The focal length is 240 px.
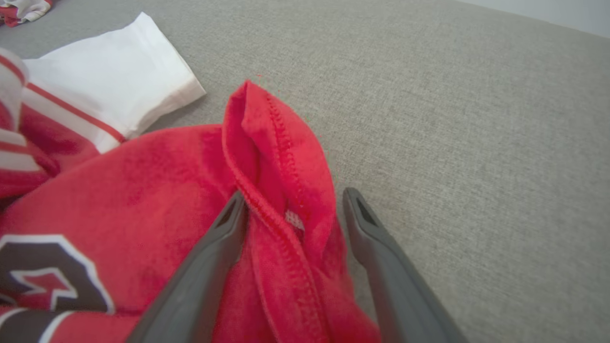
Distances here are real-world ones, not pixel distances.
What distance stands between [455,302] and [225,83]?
167mm

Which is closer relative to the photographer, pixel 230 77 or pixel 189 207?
pixel 189 207

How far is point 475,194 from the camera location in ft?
0.320

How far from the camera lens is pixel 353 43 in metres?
0.156

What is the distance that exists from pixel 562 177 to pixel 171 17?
0.308 m

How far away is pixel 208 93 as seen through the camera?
0.145 metres

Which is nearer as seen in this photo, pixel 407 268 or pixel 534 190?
pixel 407 268

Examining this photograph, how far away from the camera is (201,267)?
0.068m

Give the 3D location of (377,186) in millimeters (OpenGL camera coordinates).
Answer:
(32, 2, -104)

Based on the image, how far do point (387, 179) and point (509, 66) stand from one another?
113 millimetres

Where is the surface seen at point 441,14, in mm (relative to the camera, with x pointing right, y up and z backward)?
(101, 133, -168)

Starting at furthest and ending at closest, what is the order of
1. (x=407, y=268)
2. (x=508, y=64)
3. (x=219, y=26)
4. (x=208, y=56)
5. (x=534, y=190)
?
(x=219, y=26)
(x=208, y=56)
(x=508, y=64)
(x=534, y=190)
(x=407, y=268)

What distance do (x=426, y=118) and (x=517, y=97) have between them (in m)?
0.053

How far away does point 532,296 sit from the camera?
0.259 feet

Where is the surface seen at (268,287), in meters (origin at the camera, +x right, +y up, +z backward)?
(-0.014, -0.035, -0.082)

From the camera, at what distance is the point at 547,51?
13.8 cm

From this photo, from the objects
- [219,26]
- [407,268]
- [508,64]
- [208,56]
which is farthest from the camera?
[219,26]

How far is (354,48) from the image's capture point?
0.153 metres

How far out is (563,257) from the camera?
8.3cm

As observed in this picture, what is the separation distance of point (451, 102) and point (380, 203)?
7.3cm

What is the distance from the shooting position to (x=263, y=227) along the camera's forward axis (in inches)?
3.64

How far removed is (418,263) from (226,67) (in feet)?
0.538
